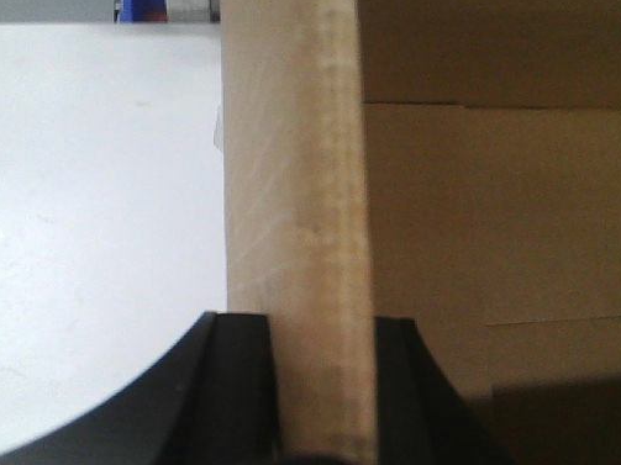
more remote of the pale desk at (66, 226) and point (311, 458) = The pale desk at (66, 226)
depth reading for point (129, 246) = 516 mm
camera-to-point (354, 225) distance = 82 mm
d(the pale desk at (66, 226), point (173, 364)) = 473 mm
